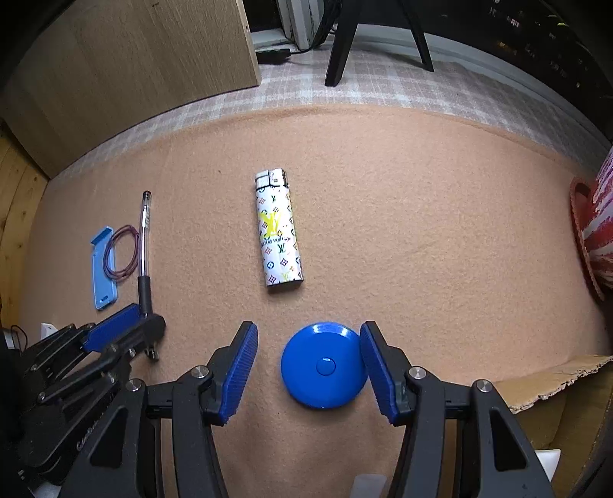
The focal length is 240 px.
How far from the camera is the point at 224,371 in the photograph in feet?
0.256

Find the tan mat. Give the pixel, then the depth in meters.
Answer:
[422,230], 0.143 meters

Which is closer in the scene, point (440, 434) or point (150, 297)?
point (440, 434)

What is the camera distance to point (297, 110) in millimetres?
180

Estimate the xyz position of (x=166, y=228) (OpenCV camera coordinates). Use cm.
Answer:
(-11.6, -3.1, 16.7)

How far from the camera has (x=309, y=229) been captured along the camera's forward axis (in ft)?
0.498

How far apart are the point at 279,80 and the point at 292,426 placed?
316 mm

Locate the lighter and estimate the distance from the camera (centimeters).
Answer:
[277,236], 14.3 centimeters

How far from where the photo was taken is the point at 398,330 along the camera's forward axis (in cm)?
13.1

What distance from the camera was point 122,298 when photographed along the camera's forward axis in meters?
0.159

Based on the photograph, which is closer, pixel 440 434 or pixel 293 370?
pixel 440 434

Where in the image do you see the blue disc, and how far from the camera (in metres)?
(323, 369), 0.119 metres

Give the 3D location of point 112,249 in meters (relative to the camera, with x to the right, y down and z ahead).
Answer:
(-0.189, -0.016, 0.171)

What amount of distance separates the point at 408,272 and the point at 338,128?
127 millimetres

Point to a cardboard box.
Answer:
[555,380]

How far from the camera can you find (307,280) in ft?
0.474

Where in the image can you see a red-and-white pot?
(597, 236)

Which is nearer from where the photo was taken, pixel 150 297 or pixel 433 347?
pixel 433 347

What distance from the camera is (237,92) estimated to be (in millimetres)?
204

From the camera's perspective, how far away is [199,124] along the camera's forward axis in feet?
0.632

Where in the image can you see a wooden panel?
[134,65]

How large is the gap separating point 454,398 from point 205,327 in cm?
14.6

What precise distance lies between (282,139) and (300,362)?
0.165 metres
